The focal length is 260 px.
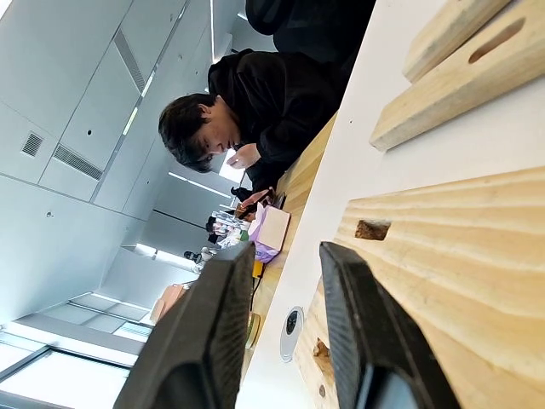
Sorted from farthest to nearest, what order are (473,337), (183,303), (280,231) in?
(280,231)
(473,337)
(183,303)

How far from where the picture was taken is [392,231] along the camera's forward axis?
157mm

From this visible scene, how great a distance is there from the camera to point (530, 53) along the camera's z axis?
0.117 metres

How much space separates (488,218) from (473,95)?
9.3 cm

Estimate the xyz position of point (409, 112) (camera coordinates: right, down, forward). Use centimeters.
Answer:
(10.0, -8.6, 20.0)

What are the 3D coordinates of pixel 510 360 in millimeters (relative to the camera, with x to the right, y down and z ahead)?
(71, 42, 78)

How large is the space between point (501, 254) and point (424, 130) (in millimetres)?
139

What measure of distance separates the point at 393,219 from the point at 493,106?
83mm

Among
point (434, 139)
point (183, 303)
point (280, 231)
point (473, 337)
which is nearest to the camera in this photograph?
point (183, 303)

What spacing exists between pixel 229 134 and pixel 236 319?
908 mm

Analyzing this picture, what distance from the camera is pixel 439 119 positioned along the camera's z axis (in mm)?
181

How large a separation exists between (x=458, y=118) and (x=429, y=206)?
82mm

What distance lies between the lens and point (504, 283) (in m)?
0.088

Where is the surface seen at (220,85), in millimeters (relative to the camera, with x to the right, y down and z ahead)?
(-200, -469, 876)

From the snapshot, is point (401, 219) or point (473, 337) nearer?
point (473, 337)

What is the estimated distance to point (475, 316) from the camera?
9.3cm

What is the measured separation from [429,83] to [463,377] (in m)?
0.187

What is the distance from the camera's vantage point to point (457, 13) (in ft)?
0.575

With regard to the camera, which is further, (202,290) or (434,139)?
(434,139)

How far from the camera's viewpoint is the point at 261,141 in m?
0.846

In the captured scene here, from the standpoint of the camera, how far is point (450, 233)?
116 mm

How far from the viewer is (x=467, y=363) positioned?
8.9 cm

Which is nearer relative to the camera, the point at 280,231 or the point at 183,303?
the point at 183,303
